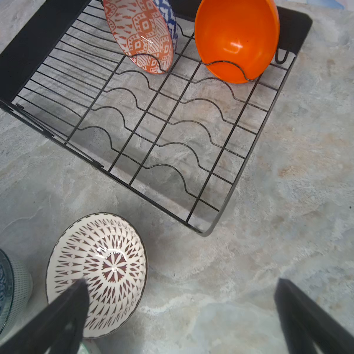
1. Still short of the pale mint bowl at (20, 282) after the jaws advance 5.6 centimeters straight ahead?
Yes
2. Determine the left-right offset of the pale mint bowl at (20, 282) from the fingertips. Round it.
Approximately 7 inches left.
